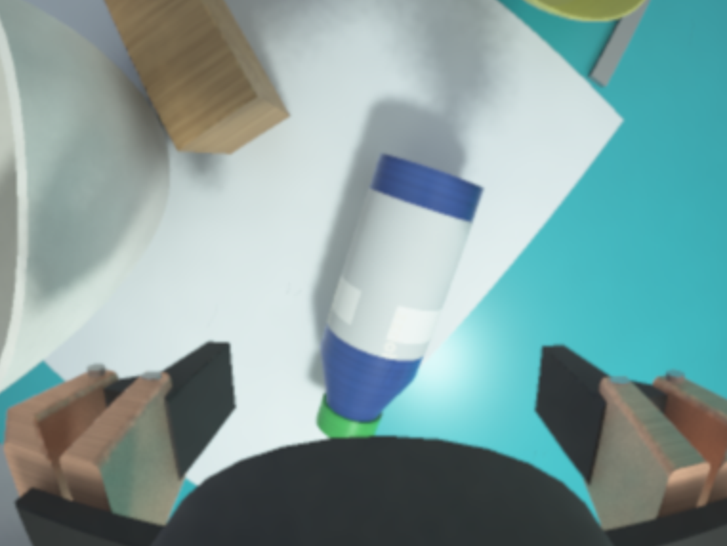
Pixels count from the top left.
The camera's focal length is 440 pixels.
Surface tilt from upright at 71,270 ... 3°
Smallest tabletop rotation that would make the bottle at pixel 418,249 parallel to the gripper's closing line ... 73°
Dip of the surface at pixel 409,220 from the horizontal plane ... 13°
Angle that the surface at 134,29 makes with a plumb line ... 90°
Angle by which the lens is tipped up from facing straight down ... 14°
